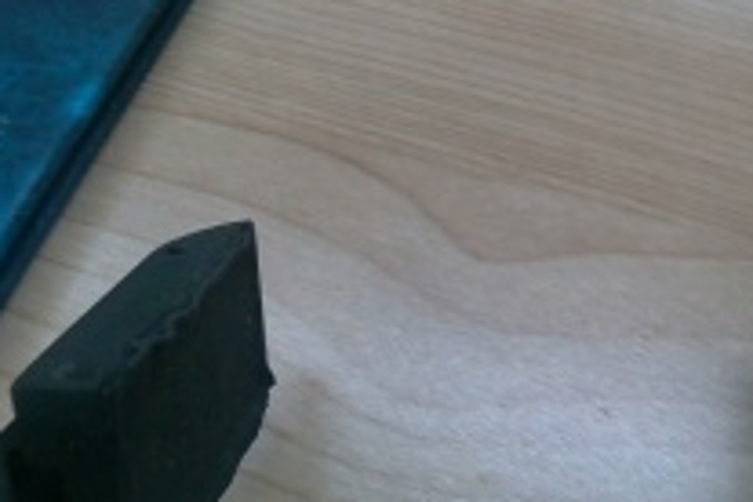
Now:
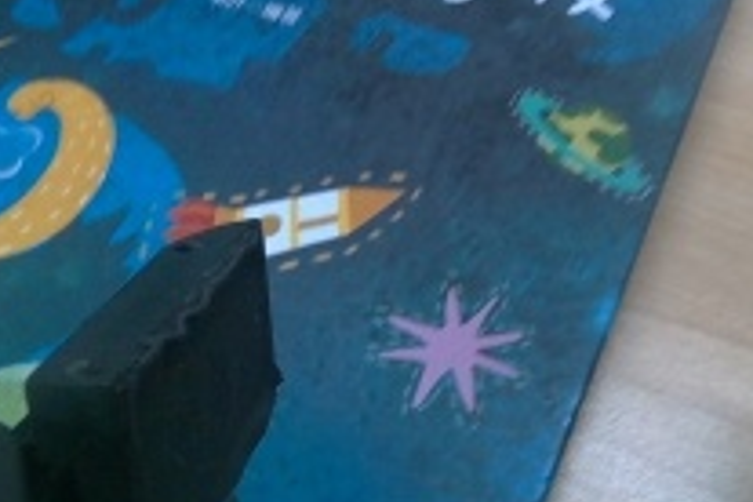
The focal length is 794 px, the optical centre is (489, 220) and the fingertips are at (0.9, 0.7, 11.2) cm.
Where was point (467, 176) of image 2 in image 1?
out of view
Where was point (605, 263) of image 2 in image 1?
[93, 55]
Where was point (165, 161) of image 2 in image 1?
out of view
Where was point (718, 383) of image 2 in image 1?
[216, 164]
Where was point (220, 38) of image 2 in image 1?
out of view
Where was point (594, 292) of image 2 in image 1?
[77, 81]
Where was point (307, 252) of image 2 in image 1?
out of view
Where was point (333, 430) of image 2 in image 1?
out of view
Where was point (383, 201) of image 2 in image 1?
out of view
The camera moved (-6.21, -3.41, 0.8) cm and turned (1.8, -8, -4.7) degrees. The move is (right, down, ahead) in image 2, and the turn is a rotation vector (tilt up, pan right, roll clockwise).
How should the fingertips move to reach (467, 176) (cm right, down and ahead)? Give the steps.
Match in image 1: out of view, so can't triangulate
Depth by eye ~ 15.0 cm
Right of the camera = (x - centre x) * depth / focal length = (467 - 489) * 15.0 / 794 = -0.4 cm
Down from the camera = (y - centre y) * depth / focal length = (176 - 220) * 15.0 / 794 = -0.8 cm
Offset = (right, down, depth) - fingertips = (-0.4, -0.8, 15.0) - (0.9, 0.7, 11.2) = (-1.3, -1.5, 3.8) cm
Is that point where the fingertips would close? no
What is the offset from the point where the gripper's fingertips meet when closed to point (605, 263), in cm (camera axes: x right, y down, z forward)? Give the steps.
Match in image 1: (93, 55)
Lens distortion: small
Without the rotation = (93, 55) rotated by (-1.8, 8, 4.7) degrees = (238, 64)
Disparity in x = 238 - 605 = -367 px
Pixels from centre = 238 - 489 = -251 px
Depth = (focal length * move right - pixels from centre * move ahead) / disparity = (794 * (-6.21) - (-251) * 0.8) / (-367) = (-4930.74 - (-200.8)) / (-367) = -4729.94 / (-367) = 12.9 cm
Right of the camera = (x - centre x) * depth / focal length = (605 - 489) * 12.9 / 794 = 1.9 cm
Down from the camera = (y - centre y) * depth / focal length = (263 - 220) * 12.9 / 794 = 0.7 cm
Offset = (right, down, depth) - fingertips = (1.9, 0.7, 12.9) - (0.9, 0.7, 11.2) = (1.0, 0.0, 1.7) cm
Is that point where the fingertips would close? no
